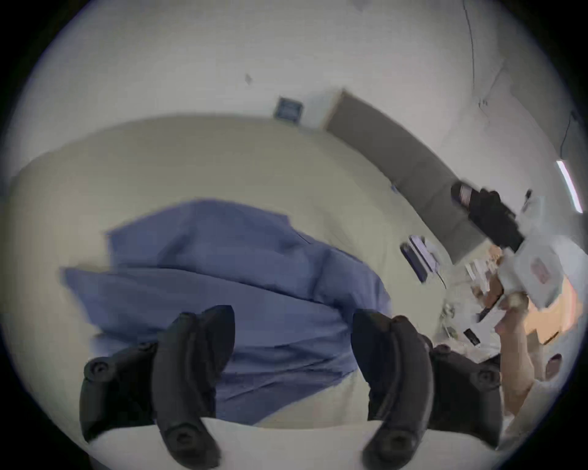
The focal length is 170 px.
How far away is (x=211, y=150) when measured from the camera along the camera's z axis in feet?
1.354

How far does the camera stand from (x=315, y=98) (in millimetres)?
865

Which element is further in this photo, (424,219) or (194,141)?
(424,219)

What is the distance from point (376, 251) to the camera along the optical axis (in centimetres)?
43.2

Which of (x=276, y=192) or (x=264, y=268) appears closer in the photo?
(x=264, y=268)

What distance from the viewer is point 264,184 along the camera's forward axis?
0.407 m

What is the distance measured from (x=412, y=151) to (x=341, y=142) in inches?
16.02

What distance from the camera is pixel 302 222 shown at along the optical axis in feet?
1.250

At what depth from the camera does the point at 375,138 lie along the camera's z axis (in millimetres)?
775

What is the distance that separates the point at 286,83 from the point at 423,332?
3.997ft

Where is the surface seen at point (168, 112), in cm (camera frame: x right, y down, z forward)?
(-54.9, -54.1, 49.6)

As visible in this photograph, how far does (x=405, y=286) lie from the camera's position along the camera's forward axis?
41.5cm

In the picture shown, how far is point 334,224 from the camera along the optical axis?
0.422m

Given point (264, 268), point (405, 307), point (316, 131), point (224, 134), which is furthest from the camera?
point (316, 131)

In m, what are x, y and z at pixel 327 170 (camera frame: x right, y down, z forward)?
(0.121, -0.237, 0.594)

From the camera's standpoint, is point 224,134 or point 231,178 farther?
point 224,134

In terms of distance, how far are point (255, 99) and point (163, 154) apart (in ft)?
2.079

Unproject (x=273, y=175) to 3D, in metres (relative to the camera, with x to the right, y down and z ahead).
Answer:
(-0.055, -0.160, 0.444)

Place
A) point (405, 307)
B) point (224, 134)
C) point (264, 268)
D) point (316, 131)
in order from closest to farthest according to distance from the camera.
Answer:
point (264, 268)
point (405, 307)
point (224, 134)
point (316, 131)

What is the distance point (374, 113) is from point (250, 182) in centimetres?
84.2

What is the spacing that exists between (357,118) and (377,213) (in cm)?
66.5

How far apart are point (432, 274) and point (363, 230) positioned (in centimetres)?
37.8

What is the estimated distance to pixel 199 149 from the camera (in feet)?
1.305
